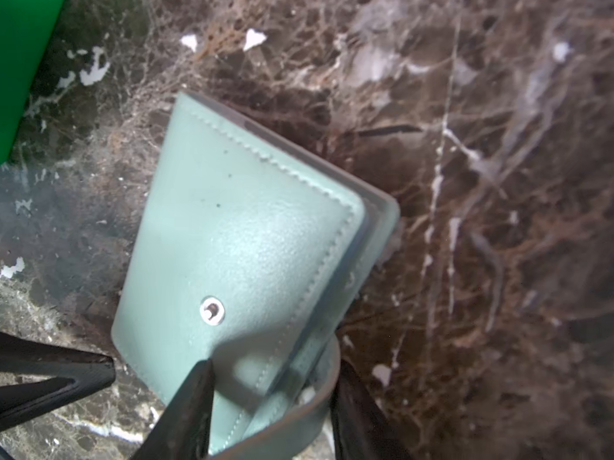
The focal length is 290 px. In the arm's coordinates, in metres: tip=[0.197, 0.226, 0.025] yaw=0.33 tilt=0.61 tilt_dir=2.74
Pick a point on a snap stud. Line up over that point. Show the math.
Snap stud: at (212, 311)
Where the gripper would land: (265, 376)
Error right in the image ≈ -0.015 m
Error up in the image ≈ 0.020 m
Image right, in the arm's axes = (cos(yaw), sin(yaw)) = (cos(0.33), sin(0.33)) = (0.946, 0.324)
Image up, in the arm's axes = (-sin(yaw), cos(yaw)) = (-0.324, 0.946)
Move = error right × image right + error up × image up = -0.015 × (0.946, 0.324) + 0.020 × (-0.324, 0.946) = (-0.021, 0.014) m
Target = tip + move = (0.197, 0.226) + (-0.021, 0.014) = (0.176, 0.240) m
Length of the move = √((-0.021)² + 0.014²) = 0.025 m
Lined up before the move (within 0.02 m)? 0.025 ≥ 0.02, so no
